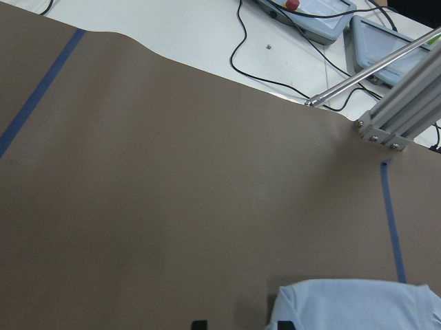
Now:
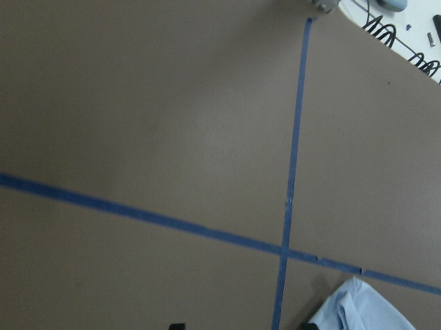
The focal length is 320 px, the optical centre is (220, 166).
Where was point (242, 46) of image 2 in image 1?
[318, 219]
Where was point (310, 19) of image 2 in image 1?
[384, 163]
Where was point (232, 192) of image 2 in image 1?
out of view
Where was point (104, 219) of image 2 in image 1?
out of view
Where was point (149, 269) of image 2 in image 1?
out of view
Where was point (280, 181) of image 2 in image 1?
out of view
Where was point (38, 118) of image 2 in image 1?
out of view
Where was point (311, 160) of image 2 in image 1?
out of view
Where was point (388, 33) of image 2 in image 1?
out of view
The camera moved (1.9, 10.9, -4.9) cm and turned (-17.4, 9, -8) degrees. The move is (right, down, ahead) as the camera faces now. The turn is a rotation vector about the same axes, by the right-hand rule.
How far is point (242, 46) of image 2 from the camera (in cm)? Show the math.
In image 1: (318, 219)
Lens distortion: small
Corrected for the turn = (318, 219) rotated by (17.4, -9, 8) degrees = (263, 130)
Disparity in y = 130 - 46 = 84 px
Pixels from centre = 130 - 166 = -36 px
Depth = (focal length × move down - pixels from centre × move ahead) / disparity = (320 × 10.9 - (-36) × (-4.9)) / 84 = (3488 - 176.4) / 84 = 3311.6 / 84 = 39.4 cm
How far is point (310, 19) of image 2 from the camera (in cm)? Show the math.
In image 1: (384, 163)
Lens distortion: small
Corrected for the turn = (384, 163) rotated by (17.4, -9, 8) degrees = (335, 86)
Disparity in y = 86 - 19 = 67 px
Pixels from centre = 86 - 166 = -80 px
Depth = (focal length × move down - pixels from centre × move ahead) / disparity = (320 × 10.9 - (-80) × (-4.9)) / 67 = (3488 - 392) / 67 = 3096 / 67 = 46.2 cm
